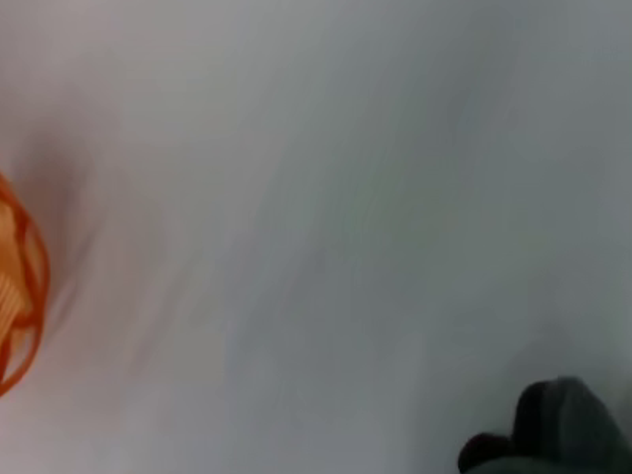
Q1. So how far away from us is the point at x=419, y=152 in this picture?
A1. Around 31.4 cm.

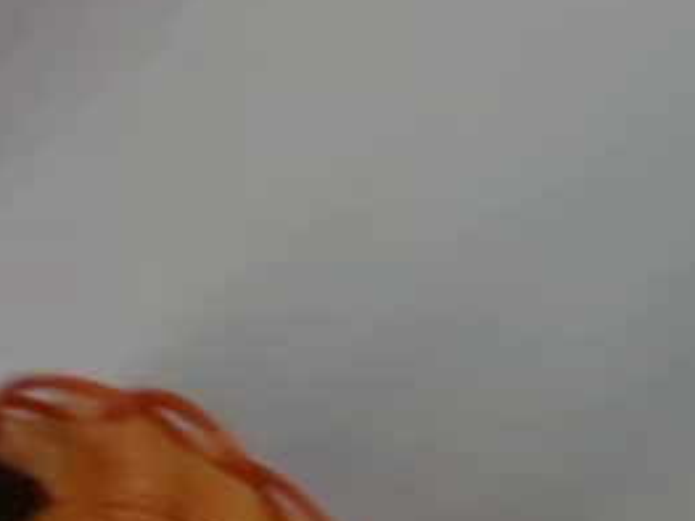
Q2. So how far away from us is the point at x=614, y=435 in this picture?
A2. Around 42.2 cm.

